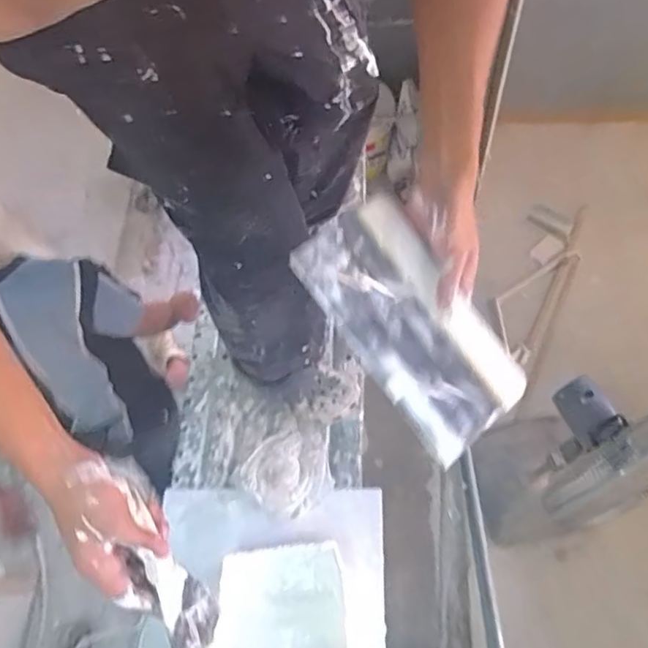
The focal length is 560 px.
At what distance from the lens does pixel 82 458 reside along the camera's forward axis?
0.536 m

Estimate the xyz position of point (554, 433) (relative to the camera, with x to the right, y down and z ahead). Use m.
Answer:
(0.818, 0.386, 1.957)

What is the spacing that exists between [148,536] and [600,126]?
2290 mm

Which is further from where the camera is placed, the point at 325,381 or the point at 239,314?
the point at 325,381

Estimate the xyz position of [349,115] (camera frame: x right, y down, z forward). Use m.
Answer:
(0.043, -0.346, 0.905)

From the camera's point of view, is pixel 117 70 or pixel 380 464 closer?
pixel 117 70

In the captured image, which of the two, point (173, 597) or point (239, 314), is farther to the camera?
point (239, 314)

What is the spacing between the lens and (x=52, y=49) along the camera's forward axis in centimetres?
51.0

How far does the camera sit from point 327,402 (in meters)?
1.133

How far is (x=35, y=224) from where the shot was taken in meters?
2.550

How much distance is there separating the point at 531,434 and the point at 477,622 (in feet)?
2.054

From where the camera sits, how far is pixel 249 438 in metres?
1.163

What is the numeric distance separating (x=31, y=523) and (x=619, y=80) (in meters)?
2.367

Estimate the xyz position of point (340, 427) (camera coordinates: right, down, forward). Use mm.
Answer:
(36, 211, 1167)

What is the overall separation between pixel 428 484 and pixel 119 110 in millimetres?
1736

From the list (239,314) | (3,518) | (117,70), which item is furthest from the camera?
(3,518)

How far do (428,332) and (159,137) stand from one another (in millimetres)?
335

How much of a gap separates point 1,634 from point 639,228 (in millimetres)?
2589

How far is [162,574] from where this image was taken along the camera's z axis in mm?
574

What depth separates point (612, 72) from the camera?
200.9cm

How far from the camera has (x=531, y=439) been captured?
195.2 cm

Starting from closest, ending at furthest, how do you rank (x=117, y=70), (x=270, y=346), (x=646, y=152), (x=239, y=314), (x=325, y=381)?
(x=117, y=70) < (x=239, y=314) < (x=270, y=346) < (x=325, y=381) < (x=646, y=152)

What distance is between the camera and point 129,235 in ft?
7.748
